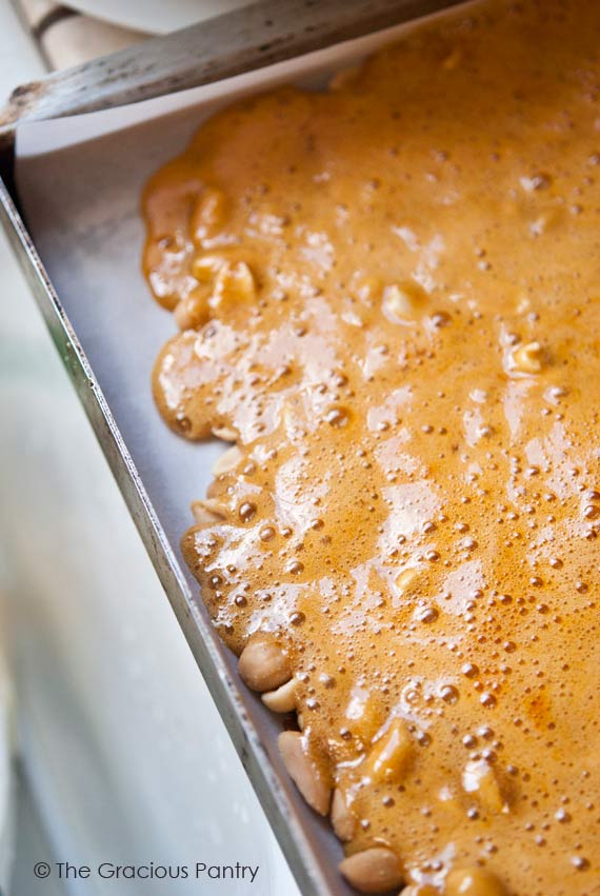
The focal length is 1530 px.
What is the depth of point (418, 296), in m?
0.308
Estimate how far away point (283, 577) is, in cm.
28.4
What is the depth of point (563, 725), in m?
0.266
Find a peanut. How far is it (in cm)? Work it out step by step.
Location: (304, 771)
Endpoints: (284, 731), (326, 813)
Size in pixels = √((326 - 284)² + (813 - 731)²) = 92 px
True size ≈ 1.6 cm
Depth = focal length · true size / size in pixels = 1530 · 1.6 / 92 = 26.6 cm
